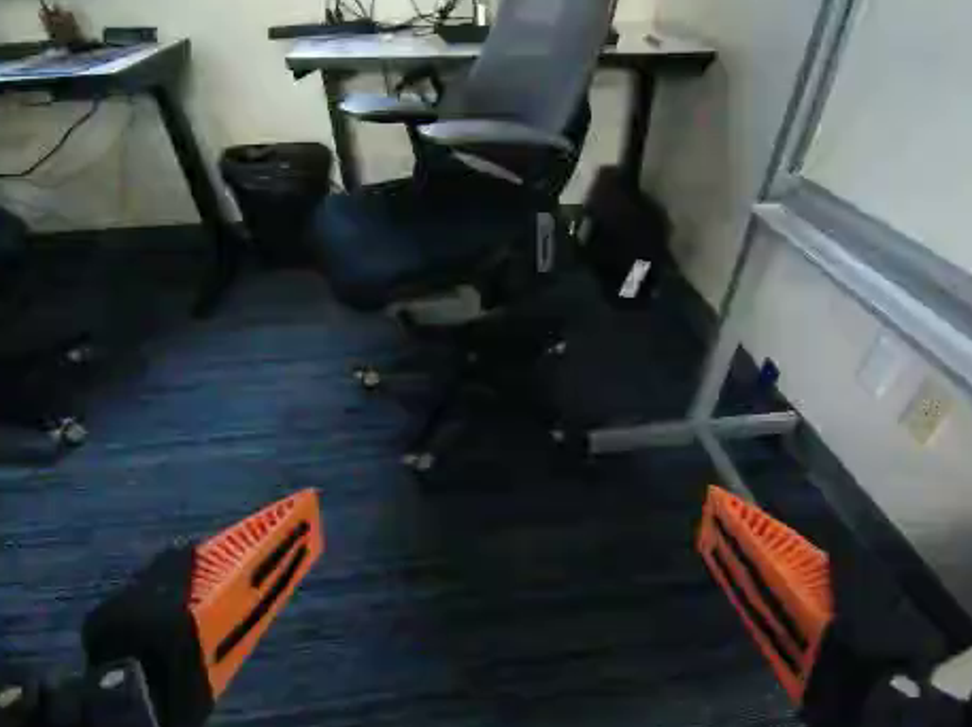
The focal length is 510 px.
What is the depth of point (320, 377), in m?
1.517
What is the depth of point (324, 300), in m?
1.837
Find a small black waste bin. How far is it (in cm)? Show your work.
Pixel: (279, 179)
Edge pixels: (275, 145), (275, 264)
Size in pixels = 264 - 145 = 119 px
Physical size ≈ 43.8 cm
Depth = focal length · physical size / size in pixels = 510 · 43.8 / 119 = 187.7 cm
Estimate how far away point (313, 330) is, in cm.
169.6
